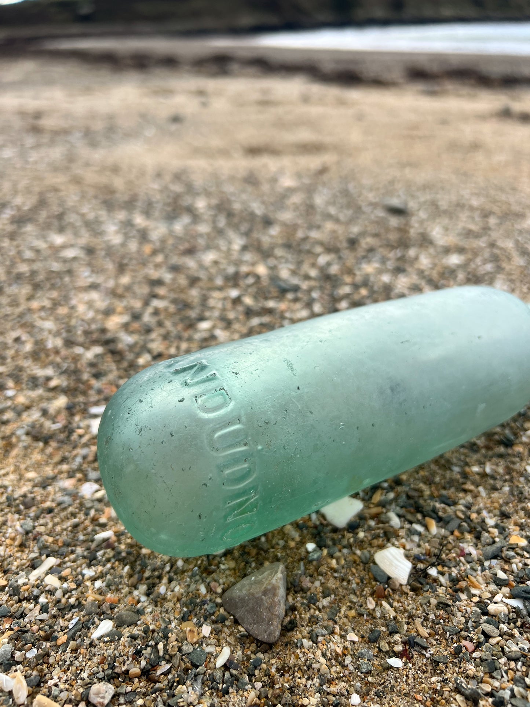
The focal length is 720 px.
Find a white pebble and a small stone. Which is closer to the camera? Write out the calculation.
White pebble: at (342, 511), depth ≈ 27.0 cm
Small stone: at (259, 601), depth ≈ 23.7 cm
Comparison: 23.7 < 27.0
Closer: small stone
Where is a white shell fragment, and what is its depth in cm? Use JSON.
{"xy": [394, 563], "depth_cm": 25.4}
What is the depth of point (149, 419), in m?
0.220
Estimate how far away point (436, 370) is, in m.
0.254
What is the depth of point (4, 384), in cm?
33.2
